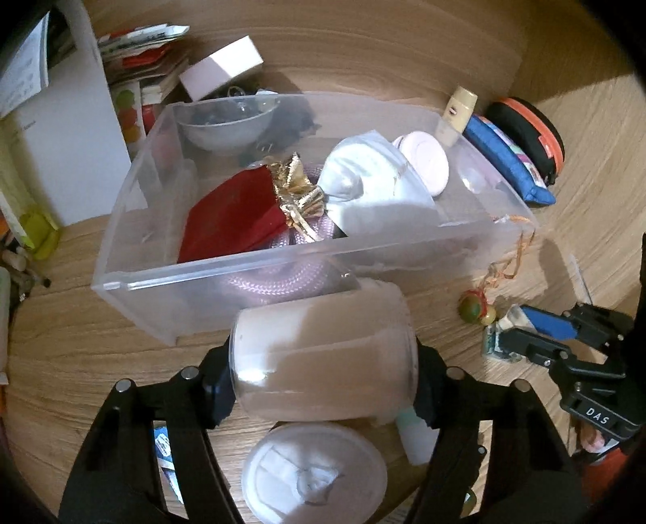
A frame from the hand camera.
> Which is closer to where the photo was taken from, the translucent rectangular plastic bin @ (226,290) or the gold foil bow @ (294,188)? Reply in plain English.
Weighing the translucent rectangular plastic bin @ (226,290) against the gold foil bow @ (294,188) for camera distance, the nearer is the translucent rectangular plastic bin.
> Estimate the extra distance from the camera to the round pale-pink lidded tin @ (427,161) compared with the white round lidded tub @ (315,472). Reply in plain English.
The round pale-pink lidded tin @ (427,161) is farther from the camera than the white round lidded tub @ (315,472) by 11.2 centimetres.
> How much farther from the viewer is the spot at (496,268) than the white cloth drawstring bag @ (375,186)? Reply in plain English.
The camera's distance to the spot at (496,268) is greater than its distance to the white cloth drawstring bag @ (375,186) by 6.8 centimetres.
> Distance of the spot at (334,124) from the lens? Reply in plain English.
The depth of the spot at (334,124) is 20.0 centimetres.
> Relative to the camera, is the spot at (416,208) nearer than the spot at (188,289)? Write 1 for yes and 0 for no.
0
